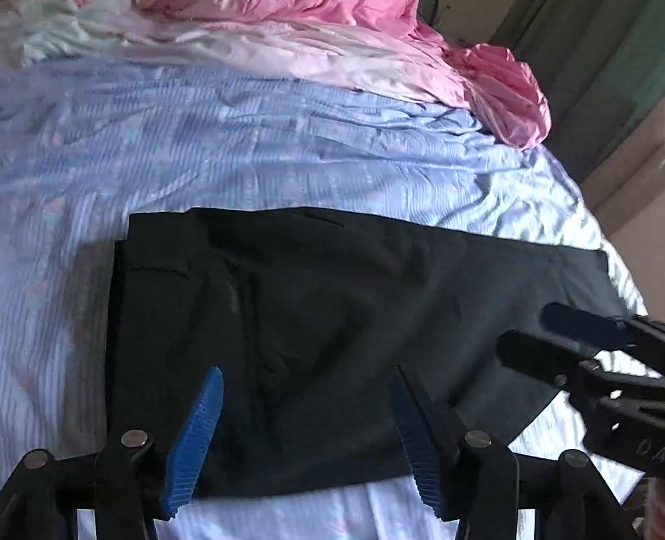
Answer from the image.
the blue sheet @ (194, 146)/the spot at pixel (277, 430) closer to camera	spot at pixel (277, 430)
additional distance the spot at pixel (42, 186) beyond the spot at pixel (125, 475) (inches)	8.4
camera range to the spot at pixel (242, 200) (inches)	14.3
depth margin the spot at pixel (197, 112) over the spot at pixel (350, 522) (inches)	4.6
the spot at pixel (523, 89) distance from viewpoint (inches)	27.7
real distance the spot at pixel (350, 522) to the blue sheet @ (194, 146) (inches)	16.7
